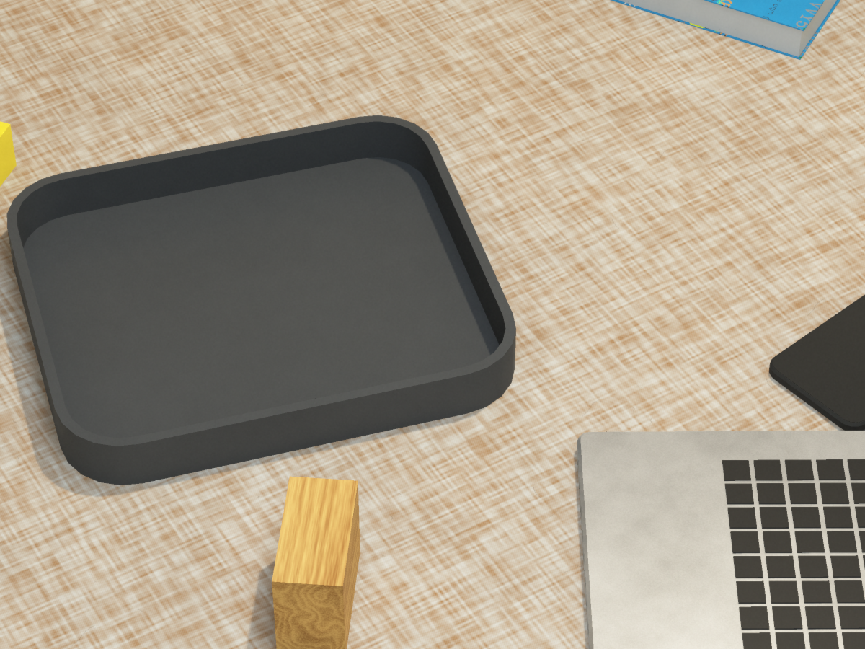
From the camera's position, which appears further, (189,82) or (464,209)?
(189,82)

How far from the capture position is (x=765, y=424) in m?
1.623

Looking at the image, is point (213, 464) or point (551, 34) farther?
point (551, 34)

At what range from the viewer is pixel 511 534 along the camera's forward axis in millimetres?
1559

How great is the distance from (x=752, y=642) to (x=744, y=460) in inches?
5.52

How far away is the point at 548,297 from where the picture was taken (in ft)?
5.590

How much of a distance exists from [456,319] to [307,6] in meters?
0.349

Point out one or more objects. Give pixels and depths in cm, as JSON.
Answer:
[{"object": "tray", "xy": [256, 298], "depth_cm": 169.9}]

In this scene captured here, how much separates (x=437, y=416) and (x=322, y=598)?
0.201 m

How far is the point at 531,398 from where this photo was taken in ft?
5.378

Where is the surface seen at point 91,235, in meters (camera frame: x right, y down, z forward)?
(-0.227, -0.059, 1.742)

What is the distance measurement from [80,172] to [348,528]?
0.385 meters

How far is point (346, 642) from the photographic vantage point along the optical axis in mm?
1493

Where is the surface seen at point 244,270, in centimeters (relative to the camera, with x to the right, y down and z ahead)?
(-12.4, -3.5, 171.8)

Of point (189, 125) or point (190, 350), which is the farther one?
point (189, 125)

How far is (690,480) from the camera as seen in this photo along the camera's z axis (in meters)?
1.574

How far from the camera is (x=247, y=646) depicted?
1499 mm

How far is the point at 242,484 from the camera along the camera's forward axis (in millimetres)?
1588
